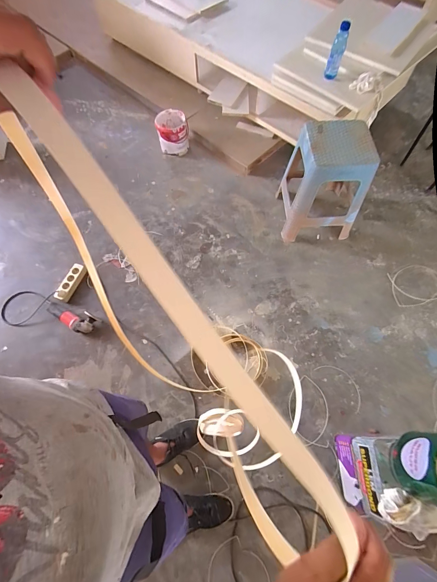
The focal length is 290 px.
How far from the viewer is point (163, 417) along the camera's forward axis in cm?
120.4

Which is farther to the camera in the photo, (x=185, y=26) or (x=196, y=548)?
(x=185, y=26)

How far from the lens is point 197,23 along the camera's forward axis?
6.899ft

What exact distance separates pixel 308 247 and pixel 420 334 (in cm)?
68.6

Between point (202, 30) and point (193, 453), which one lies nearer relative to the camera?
point (193, 453)

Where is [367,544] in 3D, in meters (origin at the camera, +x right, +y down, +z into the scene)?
(0.117, 0.198, 0.220)

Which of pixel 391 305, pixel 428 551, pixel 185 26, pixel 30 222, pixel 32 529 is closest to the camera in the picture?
pixel 32 529

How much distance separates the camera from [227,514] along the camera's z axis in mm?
1035

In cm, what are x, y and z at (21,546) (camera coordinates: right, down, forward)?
(-13.8, 17.9, 20.1)

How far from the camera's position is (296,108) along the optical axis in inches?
66.75

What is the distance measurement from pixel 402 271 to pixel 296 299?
2.052ft

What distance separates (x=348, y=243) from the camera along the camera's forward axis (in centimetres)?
160.5

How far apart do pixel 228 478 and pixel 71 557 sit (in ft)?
3.351

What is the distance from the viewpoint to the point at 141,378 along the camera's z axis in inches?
48.58

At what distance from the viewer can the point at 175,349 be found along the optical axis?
133.4cm

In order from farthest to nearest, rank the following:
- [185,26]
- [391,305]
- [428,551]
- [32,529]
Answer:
[185,26]
[391,305]
[428,551]
[32,529]

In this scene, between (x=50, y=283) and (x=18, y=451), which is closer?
(x=18, y=451)

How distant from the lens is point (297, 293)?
1.450 m

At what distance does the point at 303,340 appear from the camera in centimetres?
134.5

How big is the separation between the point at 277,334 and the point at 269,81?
58.65 inches

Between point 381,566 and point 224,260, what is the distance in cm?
139.4

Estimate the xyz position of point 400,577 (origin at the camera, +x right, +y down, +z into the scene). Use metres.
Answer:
(0.601, 0.944, 0.924)

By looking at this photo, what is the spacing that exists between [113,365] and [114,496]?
1.066 metres
